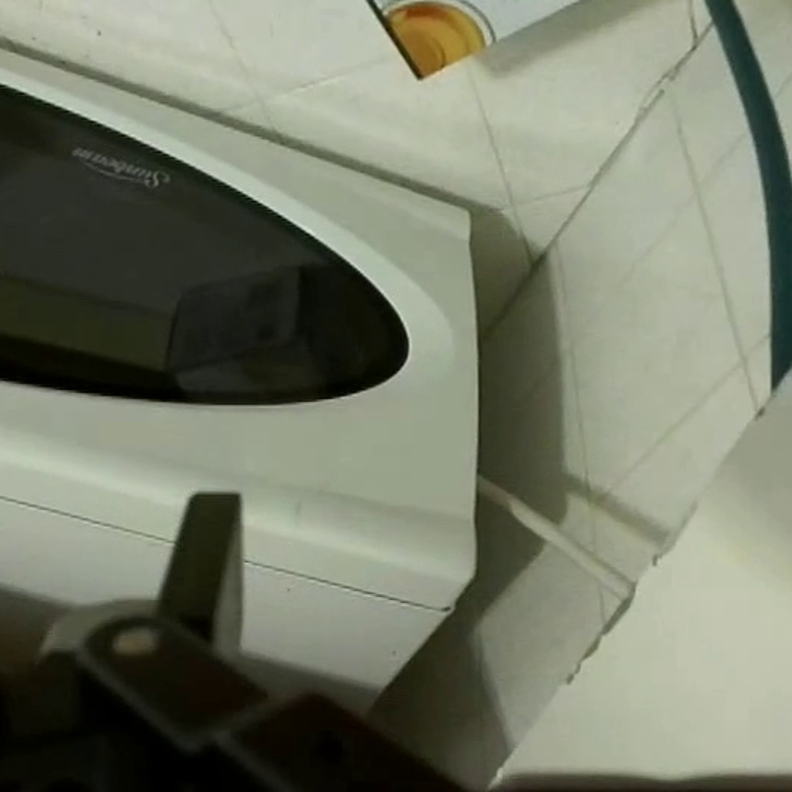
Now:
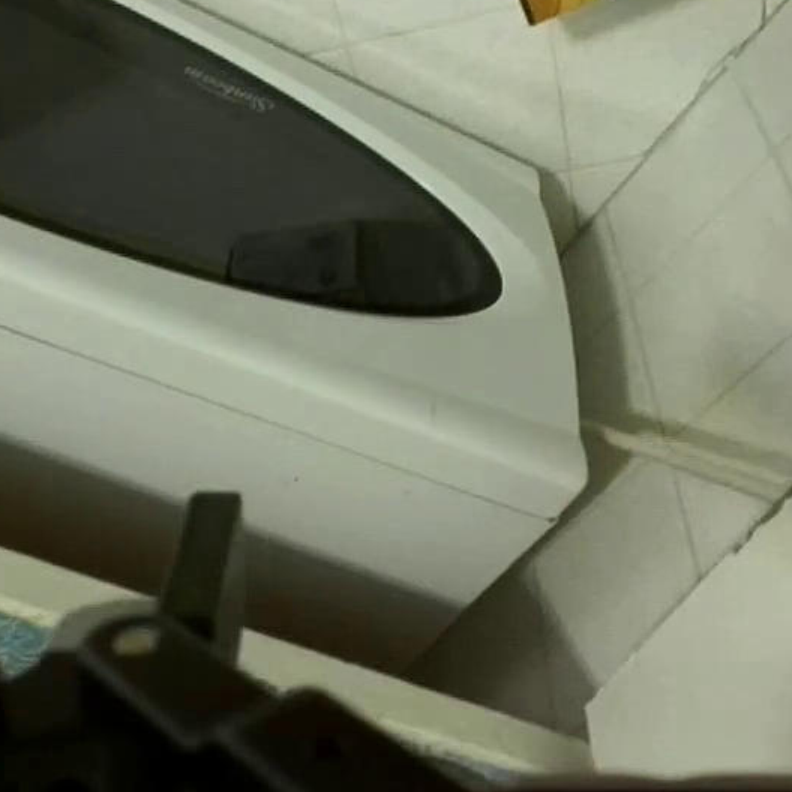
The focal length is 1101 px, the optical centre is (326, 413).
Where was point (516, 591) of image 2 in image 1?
[460, 660]
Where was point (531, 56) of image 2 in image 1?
[451, 94]
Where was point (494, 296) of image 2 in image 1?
[397, 365]
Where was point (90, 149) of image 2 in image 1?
out of view
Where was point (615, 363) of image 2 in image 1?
[554, 415]
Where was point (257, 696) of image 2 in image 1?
on the gripper
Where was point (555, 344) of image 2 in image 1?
[455, 416]
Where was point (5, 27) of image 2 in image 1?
out of view
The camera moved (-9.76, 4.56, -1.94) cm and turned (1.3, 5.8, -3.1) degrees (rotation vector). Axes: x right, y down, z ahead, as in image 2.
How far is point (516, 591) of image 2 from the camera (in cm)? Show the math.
Same point in image 1: (460, 660)
Lens distortion: small
Without the rotation = (460, 660) rotated by (-1.3, -5.8, 3.1) degrees = (334, 689)
Disparity in x = 334 - 516 = -182 px
Pixels from centre = 334 - 326 = 8 px
Depth = (focal length × move right - pixels from centre × move ahead) / disparity = (1101 × (-9.76) - 8 × (-1.94)) / (-182) = (-10745.76 - (-15.52)) / (-182) = -10730.24 / (-182) = 59.0 cm
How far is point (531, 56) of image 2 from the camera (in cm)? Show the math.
Same point in image 1: (451, 94)
Lens distortion: small
Without the rotation = (451, 94) rotated by (-1.3, -5.8, 3.1) degrees = (355, 127)
Disparity in x = 355 - 531 = -176 px
Pixels from centre = 355 - 326 = 29 px
Depth = (focal length × move right - pixels from centre × move ahead) / disparity = (1101 × (-9.76) - 29 × (-1.94)) / (-176) = (-10745.76 - (-56.26)) / (-176) = -10689.5 / (-176) = 60.7 cm
